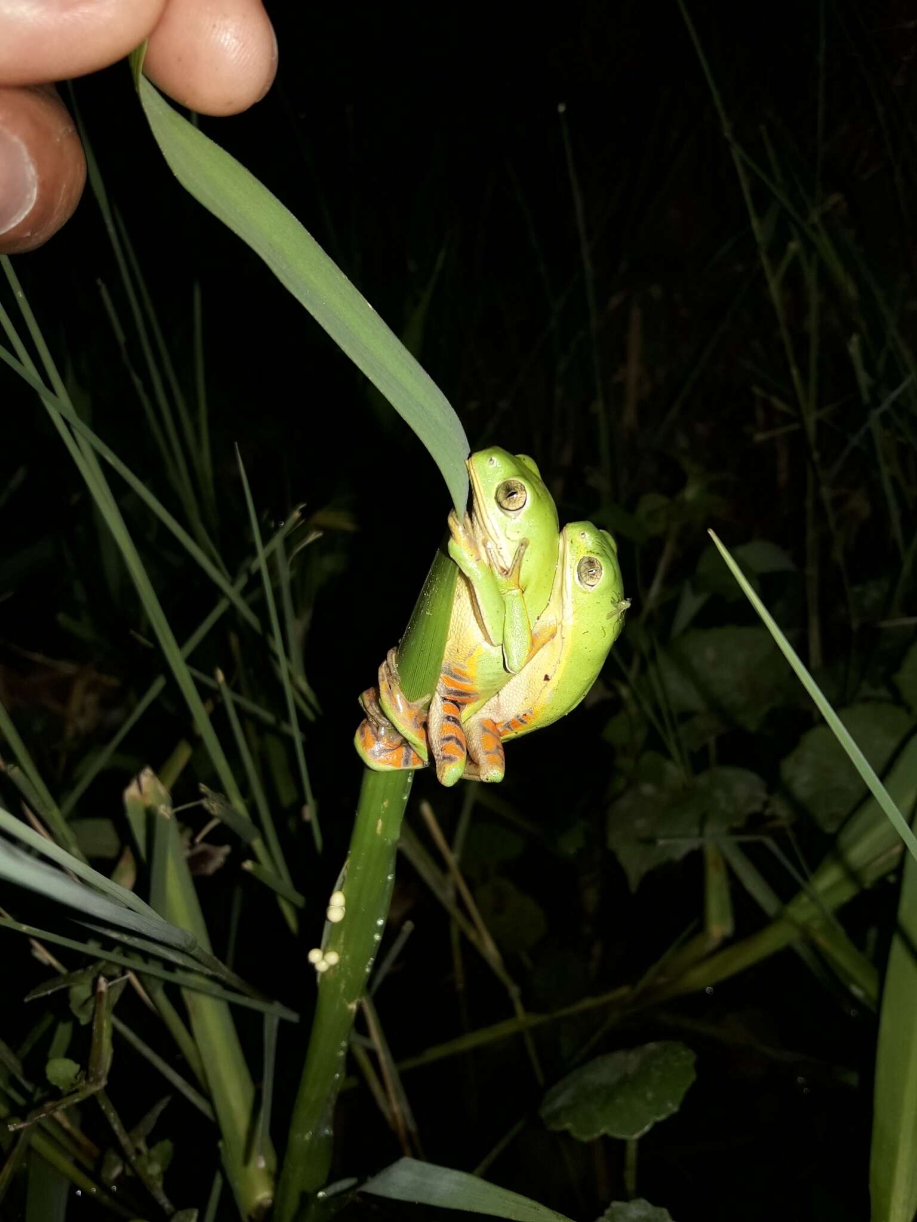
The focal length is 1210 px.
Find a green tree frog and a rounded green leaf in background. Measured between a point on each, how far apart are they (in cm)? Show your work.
Green tree frog: at (480, 607), depth: about 16.9 cm
Rounded green leaf in background: at (621, 1091), depth: about 25.5 cm
Gap in the image plane: about 10.7 cm
Depth gap = 25.5 - 16.9 = 8.6 cm
Distance = sqrt(gap in the image plane^2 + depth gap^2) = sqrt(10.7^2 + 8.6^2) = 13.7 cm
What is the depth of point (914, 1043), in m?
0.210
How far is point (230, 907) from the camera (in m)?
0.329
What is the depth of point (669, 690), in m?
0.357
